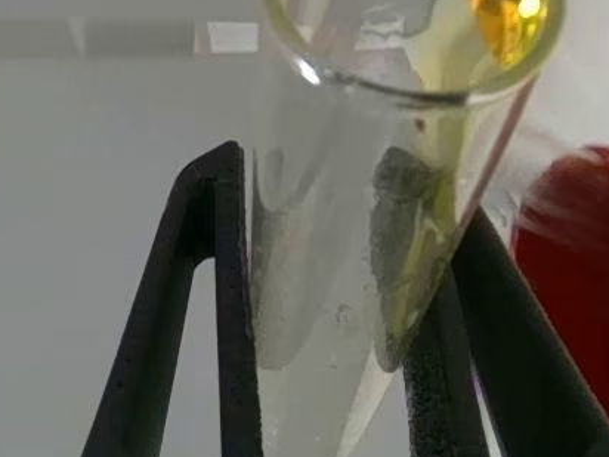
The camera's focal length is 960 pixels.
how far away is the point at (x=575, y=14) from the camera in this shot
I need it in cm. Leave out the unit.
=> 39.8
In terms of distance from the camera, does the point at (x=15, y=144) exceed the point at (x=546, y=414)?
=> Yes.
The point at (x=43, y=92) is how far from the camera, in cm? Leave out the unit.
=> 37.7
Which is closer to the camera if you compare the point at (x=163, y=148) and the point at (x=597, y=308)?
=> point at (x=597, y=308)
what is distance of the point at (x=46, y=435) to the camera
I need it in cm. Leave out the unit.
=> 42.2
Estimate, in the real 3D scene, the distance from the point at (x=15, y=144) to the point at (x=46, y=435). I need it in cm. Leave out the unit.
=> 13.4
